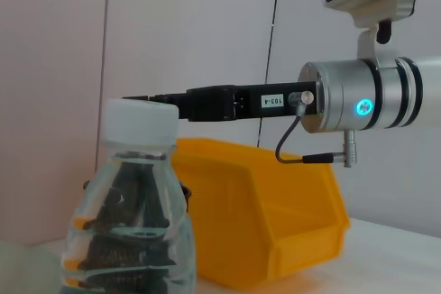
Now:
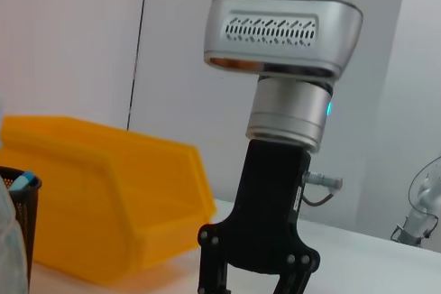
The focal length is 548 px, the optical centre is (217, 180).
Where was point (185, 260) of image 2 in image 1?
[319, 272]
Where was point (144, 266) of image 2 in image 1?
[282, 273]
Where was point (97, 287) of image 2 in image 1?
[238, 292]
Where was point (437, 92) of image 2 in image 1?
out of view
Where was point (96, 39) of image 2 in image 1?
[230, 65]
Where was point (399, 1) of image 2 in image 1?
out of view
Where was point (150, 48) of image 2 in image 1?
[279, 70]
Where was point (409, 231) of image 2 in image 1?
out of view
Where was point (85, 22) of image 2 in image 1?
[220, 50]
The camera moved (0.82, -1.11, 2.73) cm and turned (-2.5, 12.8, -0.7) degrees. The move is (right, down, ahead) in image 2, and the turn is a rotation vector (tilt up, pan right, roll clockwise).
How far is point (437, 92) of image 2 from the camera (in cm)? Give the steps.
Same point in image 1: out of view, so can't triangulate
Depth by eye: about 246.3 cm
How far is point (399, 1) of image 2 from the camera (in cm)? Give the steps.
Same point in image 1: out of view, so can't triangulate
Depth by eye: about 81.3 cm
